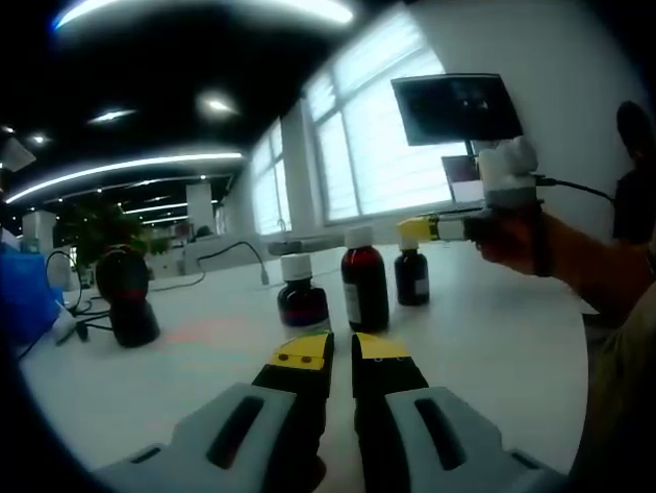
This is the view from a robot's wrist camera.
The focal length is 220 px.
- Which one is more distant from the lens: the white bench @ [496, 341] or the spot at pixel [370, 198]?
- The spot at pixel [370, 198] is deeper.
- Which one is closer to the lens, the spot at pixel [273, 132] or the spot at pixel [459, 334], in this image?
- The spot at pixel [459, 334] is closer.
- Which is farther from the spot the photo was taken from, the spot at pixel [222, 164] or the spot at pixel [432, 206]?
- The spot at pixel [222, 164] is more distant.
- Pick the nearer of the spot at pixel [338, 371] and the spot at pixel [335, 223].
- Going with the spot at pixel [338, 371].
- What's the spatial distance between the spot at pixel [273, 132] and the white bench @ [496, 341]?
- Around 3.6 m.
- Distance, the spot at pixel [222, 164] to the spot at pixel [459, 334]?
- 4.6 m or so.
